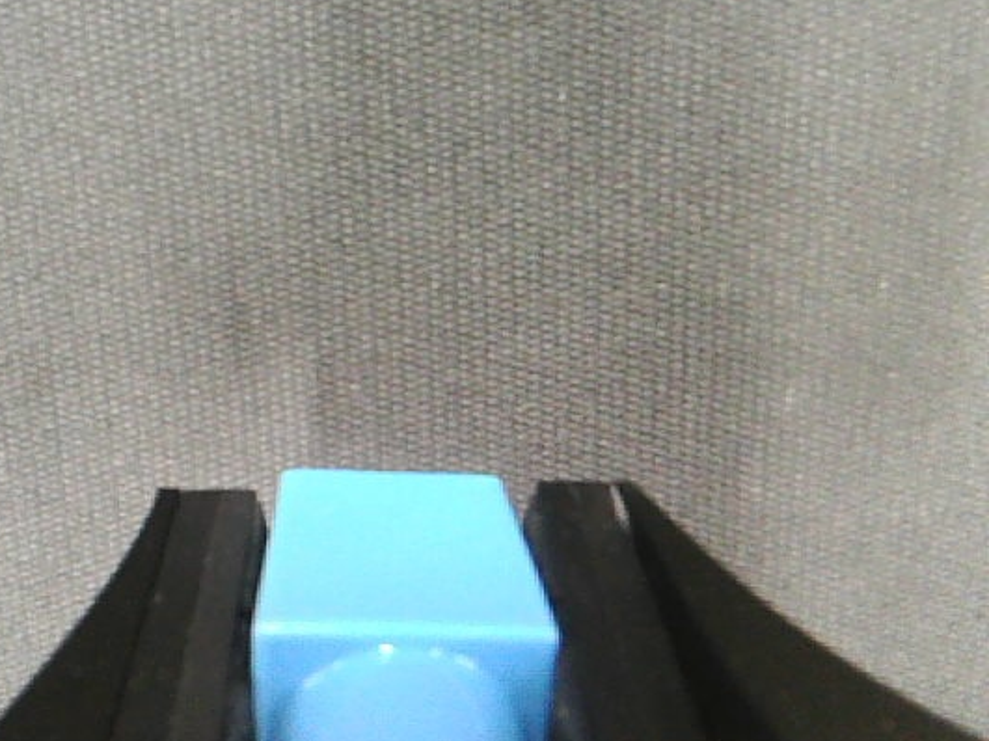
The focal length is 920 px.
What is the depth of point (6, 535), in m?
0.162
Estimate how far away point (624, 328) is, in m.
0.151
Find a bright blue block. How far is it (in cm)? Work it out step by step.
Pixel: (406, 633)
Edges: (254, 626), (555, 626)
Apparent span = 555 − 254 = 301 px
True span ≈ 2.7 cm
Depth = focal length × true span ÷ apparent span = 920 × 2.7 ÷ 301 = 8.3 cm
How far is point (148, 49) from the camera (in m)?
0.147
